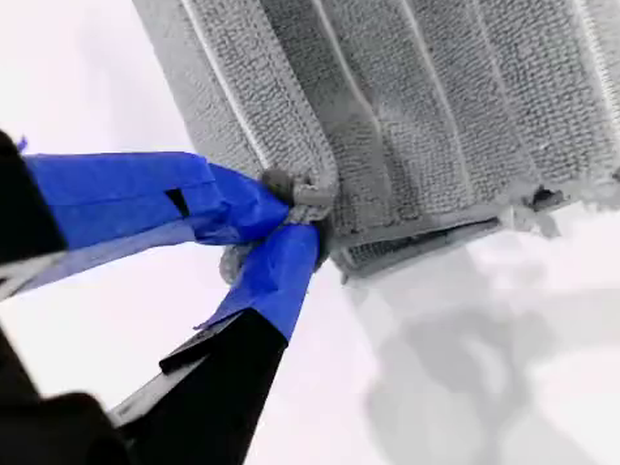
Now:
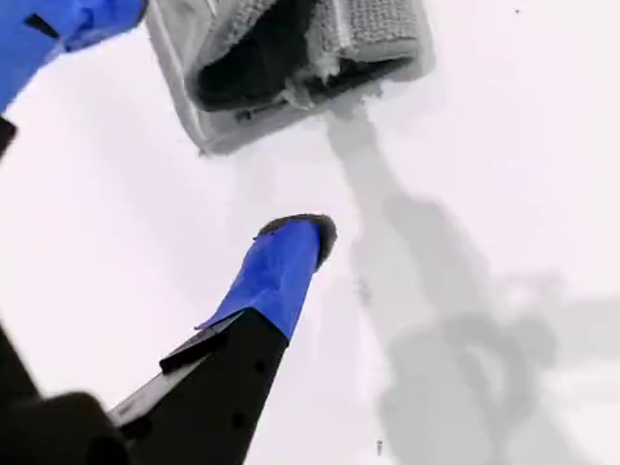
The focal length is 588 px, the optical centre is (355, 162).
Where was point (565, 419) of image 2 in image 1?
out of view
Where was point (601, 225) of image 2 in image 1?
out of view
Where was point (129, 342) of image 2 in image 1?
out of view
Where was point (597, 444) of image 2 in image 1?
out of view
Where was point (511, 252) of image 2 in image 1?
out of view
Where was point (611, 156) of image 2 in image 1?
out of view
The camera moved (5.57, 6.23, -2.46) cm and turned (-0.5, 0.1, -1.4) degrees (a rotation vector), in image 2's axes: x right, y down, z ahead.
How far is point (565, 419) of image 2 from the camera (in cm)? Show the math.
In image 1: out of view, so can't triangulate
Depth by eye ~ 16.7 cm
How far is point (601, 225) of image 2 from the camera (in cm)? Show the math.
In image 1: out of view, so can't triangulate
Depth by eye ~ 15.3 cm
